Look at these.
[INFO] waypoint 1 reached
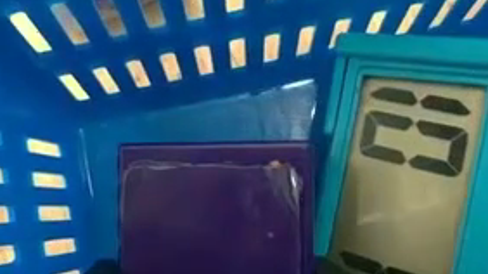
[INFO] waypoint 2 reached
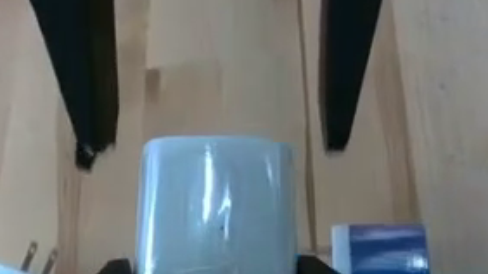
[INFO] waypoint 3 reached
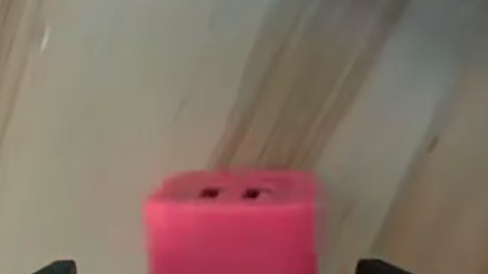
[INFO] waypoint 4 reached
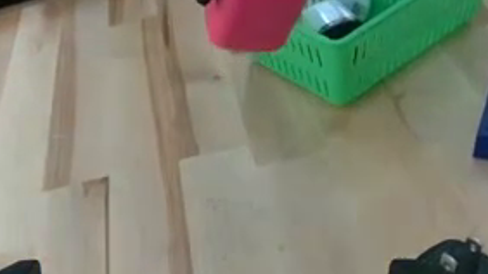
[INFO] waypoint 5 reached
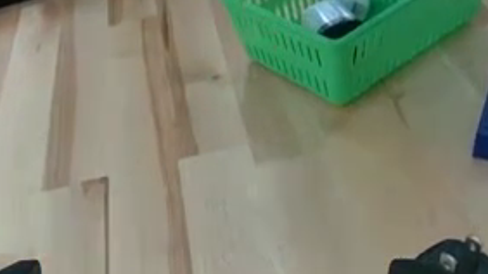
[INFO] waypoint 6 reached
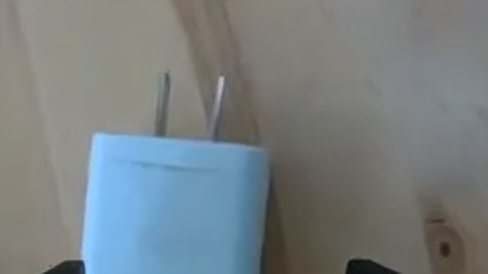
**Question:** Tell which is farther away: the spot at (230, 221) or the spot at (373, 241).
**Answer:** spot at (373, 241)

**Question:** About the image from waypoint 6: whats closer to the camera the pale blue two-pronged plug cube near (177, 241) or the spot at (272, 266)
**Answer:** pale blue two-pronged plug cube near (177, 241)

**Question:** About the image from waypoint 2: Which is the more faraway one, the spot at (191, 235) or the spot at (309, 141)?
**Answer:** spot at (309, 141)

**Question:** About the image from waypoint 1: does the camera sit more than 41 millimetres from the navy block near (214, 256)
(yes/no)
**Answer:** Yes.

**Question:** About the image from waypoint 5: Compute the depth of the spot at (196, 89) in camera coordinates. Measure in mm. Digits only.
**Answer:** 387

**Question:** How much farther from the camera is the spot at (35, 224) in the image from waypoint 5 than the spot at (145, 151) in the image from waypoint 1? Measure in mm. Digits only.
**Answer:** 217

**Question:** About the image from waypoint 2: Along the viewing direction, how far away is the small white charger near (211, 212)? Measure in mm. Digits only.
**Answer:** 89

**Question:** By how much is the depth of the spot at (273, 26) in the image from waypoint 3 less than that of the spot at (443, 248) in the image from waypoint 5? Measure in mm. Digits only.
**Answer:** 92

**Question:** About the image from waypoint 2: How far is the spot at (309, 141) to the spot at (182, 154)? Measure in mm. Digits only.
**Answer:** 186

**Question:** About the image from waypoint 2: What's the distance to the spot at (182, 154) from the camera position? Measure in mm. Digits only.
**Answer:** 92

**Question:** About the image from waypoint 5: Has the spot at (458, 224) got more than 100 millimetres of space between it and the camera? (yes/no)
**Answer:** Yes.

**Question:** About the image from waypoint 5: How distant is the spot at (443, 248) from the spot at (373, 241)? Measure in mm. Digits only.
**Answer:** 55

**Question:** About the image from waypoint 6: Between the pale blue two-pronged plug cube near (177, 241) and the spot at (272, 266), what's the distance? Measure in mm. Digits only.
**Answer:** 34

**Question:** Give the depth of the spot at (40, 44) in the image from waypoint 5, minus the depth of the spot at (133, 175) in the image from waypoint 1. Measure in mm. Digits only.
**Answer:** 377

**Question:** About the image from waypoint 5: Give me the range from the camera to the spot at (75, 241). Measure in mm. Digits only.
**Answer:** 299

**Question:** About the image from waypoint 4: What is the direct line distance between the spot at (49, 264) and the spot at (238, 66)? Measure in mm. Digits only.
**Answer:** 190

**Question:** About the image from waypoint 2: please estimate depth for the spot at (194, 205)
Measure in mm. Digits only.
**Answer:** 89

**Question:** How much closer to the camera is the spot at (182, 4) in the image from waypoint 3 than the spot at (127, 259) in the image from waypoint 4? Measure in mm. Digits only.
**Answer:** 159

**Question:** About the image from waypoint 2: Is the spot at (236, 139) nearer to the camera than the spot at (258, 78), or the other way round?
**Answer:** spot at (236, 139)

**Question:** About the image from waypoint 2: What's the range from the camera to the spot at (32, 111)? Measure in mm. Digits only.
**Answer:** 320

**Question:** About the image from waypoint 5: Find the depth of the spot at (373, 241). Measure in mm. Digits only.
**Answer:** 275

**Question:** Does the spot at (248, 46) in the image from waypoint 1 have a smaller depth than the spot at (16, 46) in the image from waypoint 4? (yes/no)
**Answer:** Yes.

